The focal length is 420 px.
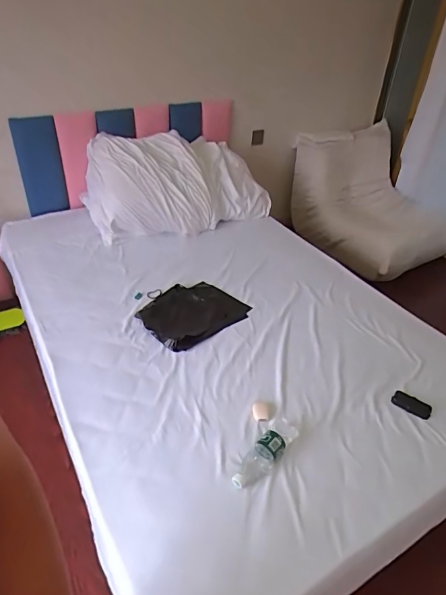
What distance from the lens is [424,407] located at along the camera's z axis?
1.259 m

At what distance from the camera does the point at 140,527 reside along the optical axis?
3.216 ft

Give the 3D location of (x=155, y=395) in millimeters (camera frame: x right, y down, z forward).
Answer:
(-205, 297, 1280)

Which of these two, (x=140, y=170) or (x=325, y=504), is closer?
(x=325, y=504)

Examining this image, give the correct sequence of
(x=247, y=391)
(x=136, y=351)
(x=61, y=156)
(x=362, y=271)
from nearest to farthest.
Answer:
(x=247, y=391), (x=136, y=351), (x=61, y=156), (x=362, y=271)

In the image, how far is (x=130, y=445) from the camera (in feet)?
3.711

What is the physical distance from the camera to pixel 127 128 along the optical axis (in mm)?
2479

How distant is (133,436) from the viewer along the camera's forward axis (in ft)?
3.792

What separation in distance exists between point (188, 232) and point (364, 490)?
4.830ft

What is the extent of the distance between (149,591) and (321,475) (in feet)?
1.617

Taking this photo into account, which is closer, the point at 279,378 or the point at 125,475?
the point at 125,475

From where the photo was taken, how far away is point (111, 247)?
2.124 meters

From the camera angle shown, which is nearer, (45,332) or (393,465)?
(393,465)

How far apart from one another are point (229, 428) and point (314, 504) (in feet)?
0.963

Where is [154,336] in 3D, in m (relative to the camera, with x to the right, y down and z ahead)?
(-0.243, 0.138, 1.499)

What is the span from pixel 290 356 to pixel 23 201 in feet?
5.445

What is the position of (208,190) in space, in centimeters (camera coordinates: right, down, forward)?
(-7.5, -55.2, 217.9)

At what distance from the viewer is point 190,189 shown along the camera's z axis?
7.090ft

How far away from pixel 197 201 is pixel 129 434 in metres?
1.339

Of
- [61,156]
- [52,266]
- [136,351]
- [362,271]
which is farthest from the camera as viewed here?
[362,271]

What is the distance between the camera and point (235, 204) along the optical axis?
241.5cm

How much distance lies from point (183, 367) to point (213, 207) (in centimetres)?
104.9

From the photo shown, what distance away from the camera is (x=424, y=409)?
1254mm
